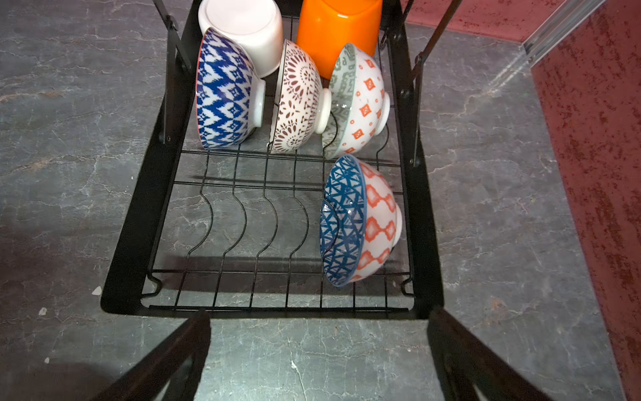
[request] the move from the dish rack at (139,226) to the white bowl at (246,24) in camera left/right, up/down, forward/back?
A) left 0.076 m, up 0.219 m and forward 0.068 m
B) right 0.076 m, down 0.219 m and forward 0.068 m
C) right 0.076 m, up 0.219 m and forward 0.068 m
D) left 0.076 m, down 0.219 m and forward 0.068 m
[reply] C
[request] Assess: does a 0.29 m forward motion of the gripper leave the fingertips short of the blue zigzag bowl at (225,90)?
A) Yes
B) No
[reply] B
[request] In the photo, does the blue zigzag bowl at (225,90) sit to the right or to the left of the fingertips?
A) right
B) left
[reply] B
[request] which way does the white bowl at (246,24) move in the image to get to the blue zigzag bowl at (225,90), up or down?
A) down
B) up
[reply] A
